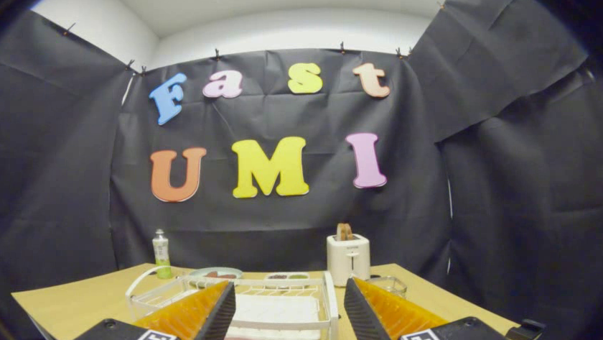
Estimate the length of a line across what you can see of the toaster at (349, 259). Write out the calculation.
Physical span ≈ 12.9 cm
Opposite edges: (326, 261), (369, 258)
Span in the image = sqrt((369 - 326)^2 + (261 - 258)^2) = 43 px
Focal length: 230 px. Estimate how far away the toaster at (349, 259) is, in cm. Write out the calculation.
Distance from the camera = focal length * physical span / span in the image = 230 * 12.9 / 43 = 69.0 cm
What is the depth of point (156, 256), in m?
0.700
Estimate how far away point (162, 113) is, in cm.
105.7
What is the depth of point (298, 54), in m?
1.141
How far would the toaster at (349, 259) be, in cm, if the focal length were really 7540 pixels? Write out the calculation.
Distance from the camera = focal length * physical span / span in the image = 7540 * 12.9 / 43 = 2262.0 cm
